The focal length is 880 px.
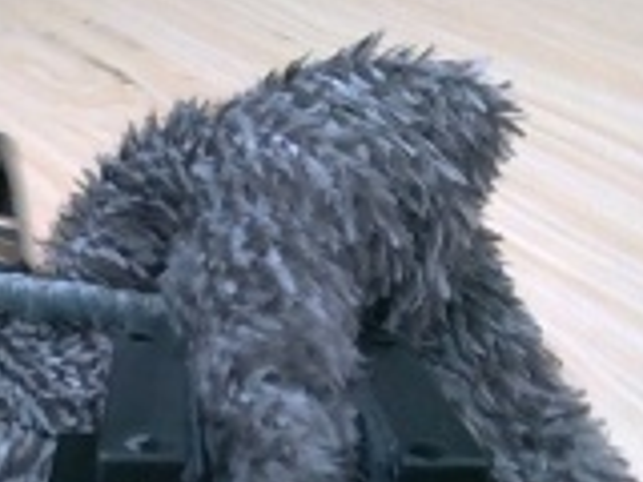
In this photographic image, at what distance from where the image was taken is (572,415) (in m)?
0.107

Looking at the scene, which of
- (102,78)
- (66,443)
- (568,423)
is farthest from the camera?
(102,78)

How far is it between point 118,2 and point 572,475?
483 mm

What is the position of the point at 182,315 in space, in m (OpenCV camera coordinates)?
(-0.015, 0.008, 0.092)

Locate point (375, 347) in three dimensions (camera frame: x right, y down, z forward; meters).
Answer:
(0.005, 0.011, 0.095)

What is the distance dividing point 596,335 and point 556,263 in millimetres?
36

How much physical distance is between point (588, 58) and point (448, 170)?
14.18 inches

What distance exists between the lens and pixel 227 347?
8.6cm

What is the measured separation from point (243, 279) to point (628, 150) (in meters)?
0.315

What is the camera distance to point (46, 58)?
0.474 metres

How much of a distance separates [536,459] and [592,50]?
1.220 ft

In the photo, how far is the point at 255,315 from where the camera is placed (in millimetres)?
87

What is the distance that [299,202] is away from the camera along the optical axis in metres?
0.094

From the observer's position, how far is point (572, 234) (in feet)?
1.108

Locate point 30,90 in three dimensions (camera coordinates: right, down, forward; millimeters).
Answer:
(-153, -80, 448)

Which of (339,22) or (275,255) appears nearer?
(275,255)

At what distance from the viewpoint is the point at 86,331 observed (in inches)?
4.26

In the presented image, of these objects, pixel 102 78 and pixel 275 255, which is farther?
pixel 102 78

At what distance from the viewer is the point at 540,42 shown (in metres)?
0.451

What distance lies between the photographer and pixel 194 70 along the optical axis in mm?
452

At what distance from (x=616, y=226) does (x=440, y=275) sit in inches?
10.00

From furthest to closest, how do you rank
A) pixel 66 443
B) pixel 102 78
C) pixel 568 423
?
pixel 102 78 > pixel 568 423 > pixel 66 443
